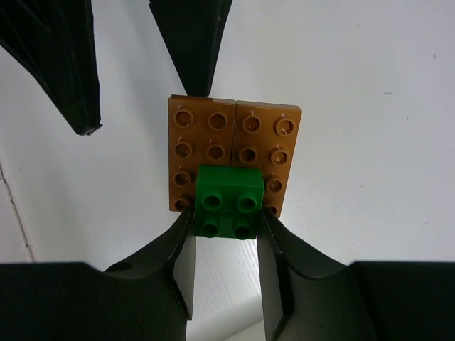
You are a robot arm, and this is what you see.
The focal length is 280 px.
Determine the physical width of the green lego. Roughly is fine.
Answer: 3 cm
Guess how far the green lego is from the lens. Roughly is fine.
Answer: 13 cm
